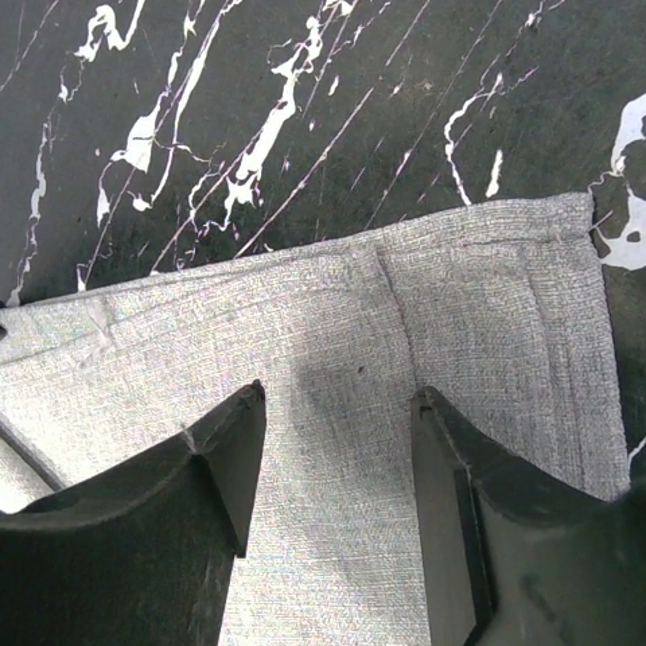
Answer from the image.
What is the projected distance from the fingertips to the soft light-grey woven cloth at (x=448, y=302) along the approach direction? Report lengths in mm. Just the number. 17
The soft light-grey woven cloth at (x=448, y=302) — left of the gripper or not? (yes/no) no
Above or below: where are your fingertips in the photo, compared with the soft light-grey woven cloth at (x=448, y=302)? below
